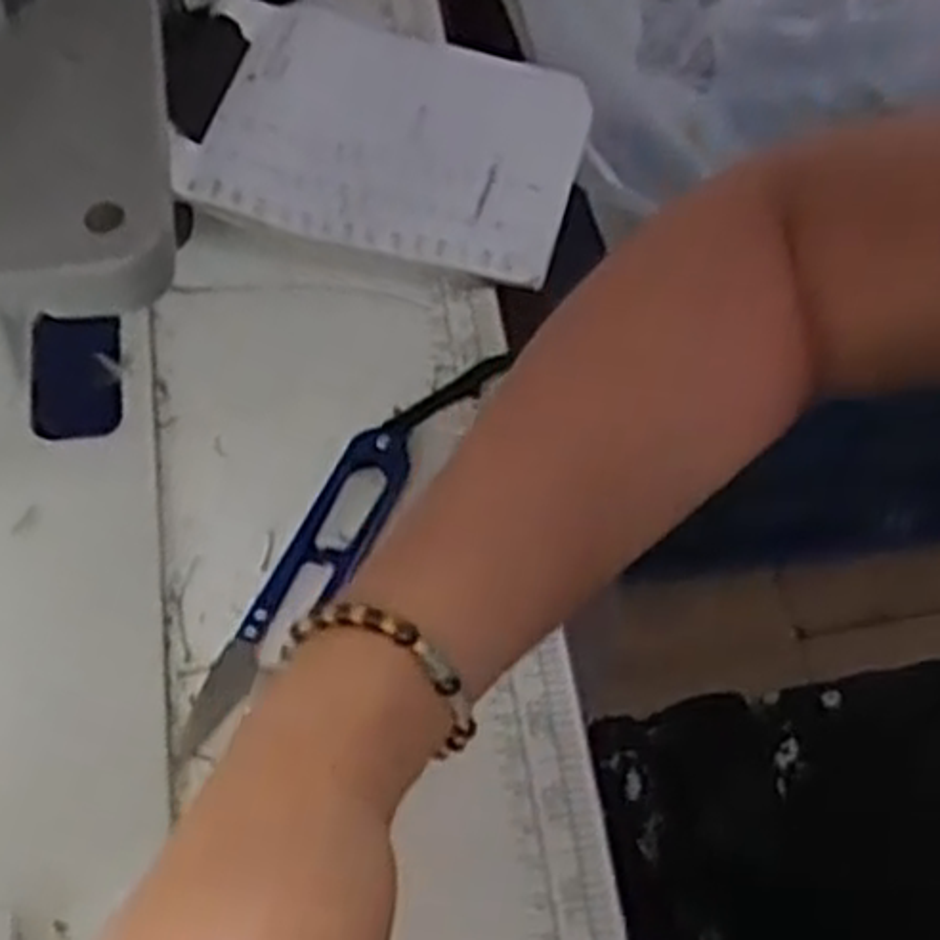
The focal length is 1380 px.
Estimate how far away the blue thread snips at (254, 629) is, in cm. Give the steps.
Edges: (389, 423), (179, 765)
Actual size: about 12.0 cm
Size in the image = sqrt((389 - 179)^2 + (765 - 423)^2) = 401 px
Distance = focal length * actual size / size in the image = 1380 * 12.0 / 401 = 41.3 cm
